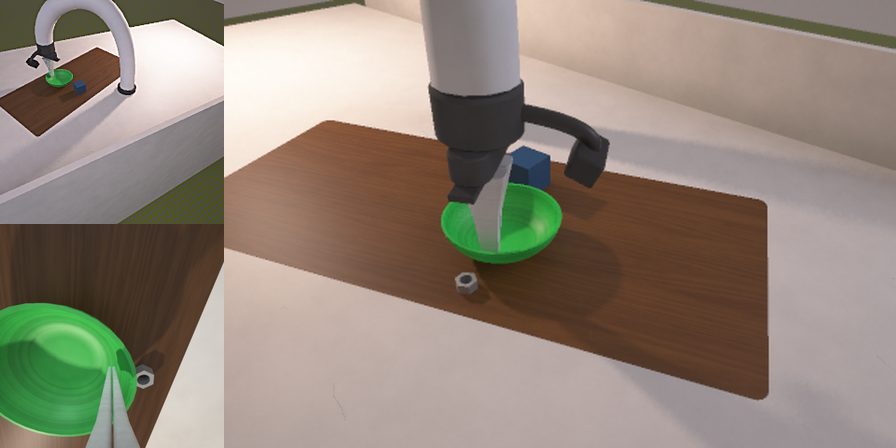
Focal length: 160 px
Question: Order pixel (127, 286) and the bowl at (47, 367) by distance to the camera: which is closest?
Answer: pixel (127, 286)

Question: Could you check if the nut at (145, 379) is closer to the camera than 10 in? Write 1 for yes and 0 for no.
Answer: 1

Question: Pixel (5, 425) farther than pixel (103, 319) by, in inches?
Answer: 2.5 in

Question: When you look at this photo, can you tell me which of the two, pixel (31, 374) or pixel (185, 414), is positioned farther away from the camera that took it?
Answer: pixel (185, 414)

Question: Can you tell me which is farther away, pixel (31, 440) or pixel (79, 247)?
Answer: pixel (31, 440)

Question: What is the true 3D distance from the nut at (145, 379) to the bowl at (47, 367), in inches?
Answer: 3.8 in

